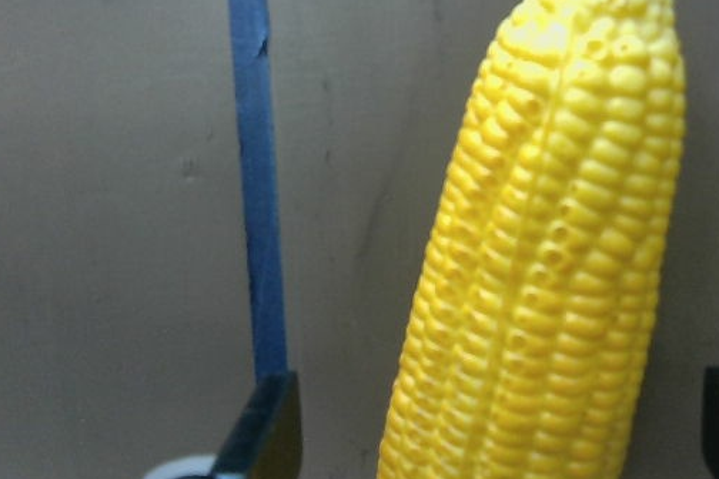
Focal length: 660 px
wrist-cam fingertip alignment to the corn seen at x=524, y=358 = 0.2cm right, 2.5cm up.
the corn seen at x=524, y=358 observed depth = 11.6cm.
